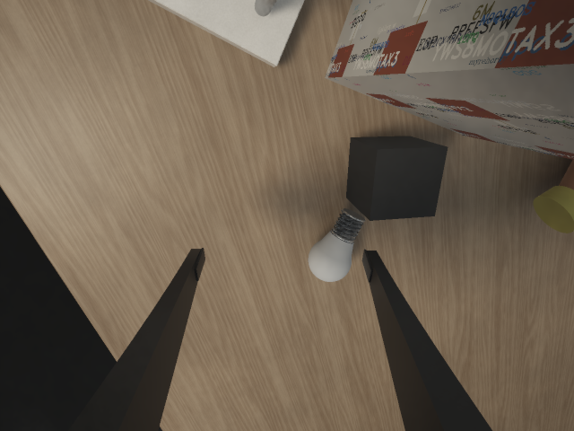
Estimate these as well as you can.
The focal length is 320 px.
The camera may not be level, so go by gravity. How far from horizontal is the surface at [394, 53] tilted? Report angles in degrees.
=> approx. 90°
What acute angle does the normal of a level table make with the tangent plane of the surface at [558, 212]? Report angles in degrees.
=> approx. 0°
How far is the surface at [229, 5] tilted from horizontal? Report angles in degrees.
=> approx. 0°
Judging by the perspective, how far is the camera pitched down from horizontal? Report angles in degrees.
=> approx. 66°
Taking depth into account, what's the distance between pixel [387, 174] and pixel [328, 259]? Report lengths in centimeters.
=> approx. 6.4 cm
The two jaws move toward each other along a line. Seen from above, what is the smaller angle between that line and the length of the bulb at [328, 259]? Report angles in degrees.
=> approx. 66°
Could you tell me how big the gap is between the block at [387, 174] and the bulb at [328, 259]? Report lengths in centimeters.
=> approx. 0.5 cm
